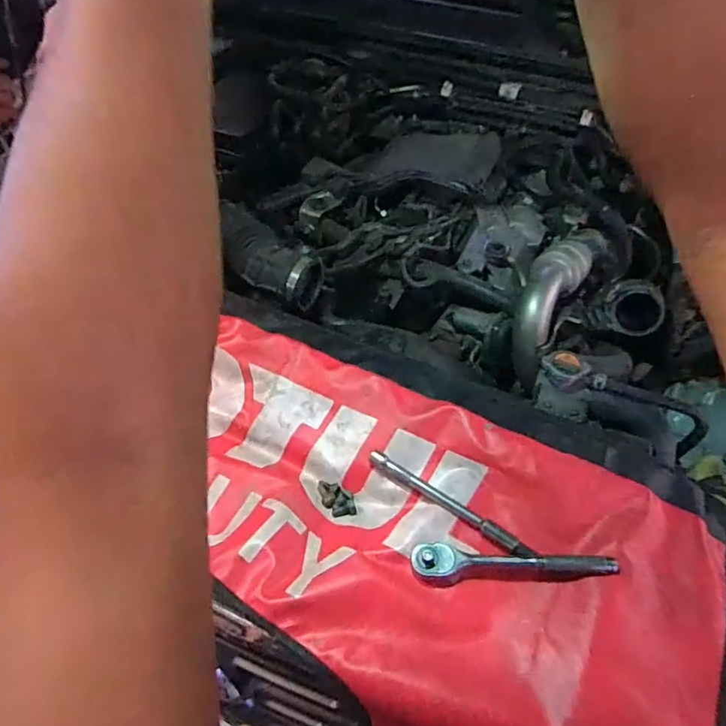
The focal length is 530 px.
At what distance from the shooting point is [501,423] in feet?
1.98

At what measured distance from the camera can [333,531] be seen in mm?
565

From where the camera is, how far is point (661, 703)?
456 mm

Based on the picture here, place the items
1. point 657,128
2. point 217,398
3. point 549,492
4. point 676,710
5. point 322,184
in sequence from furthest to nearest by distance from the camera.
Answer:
point 322,184
point 217,398
point 549,492
point 676,710
point 657,128

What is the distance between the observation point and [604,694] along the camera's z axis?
1.515ft

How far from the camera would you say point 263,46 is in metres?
1.11

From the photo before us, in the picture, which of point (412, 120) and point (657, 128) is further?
point (412, 120)

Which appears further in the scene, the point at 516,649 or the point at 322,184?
the point at 322,184

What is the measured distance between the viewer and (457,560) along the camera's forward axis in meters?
0.53

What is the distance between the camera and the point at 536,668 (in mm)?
473

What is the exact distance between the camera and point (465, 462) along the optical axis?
1.935 ft

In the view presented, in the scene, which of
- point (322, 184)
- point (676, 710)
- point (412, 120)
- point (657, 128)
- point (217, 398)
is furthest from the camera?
point (412, 120)

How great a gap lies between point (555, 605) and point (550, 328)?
397 millimetres

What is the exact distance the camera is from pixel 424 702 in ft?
1.49

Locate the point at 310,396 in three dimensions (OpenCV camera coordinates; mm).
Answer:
(-64, 41, 643)

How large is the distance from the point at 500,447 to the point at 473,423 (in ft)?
0.13

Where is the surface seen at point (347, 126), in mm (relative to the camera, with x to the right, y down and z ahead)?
(-33, -488, 1111)

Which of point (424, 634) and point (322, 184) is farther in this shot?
point (322, 184)

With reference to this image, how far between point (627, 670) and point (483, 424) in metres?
0.27

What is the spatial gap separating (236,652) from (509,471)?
1.136 ft

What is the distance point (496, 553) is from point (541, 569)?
0.150 ft

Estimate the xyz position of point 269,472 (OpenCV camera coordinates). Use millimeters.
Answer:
(-107, 126, 611)

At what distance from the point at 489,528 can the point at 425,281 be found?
1.384ft
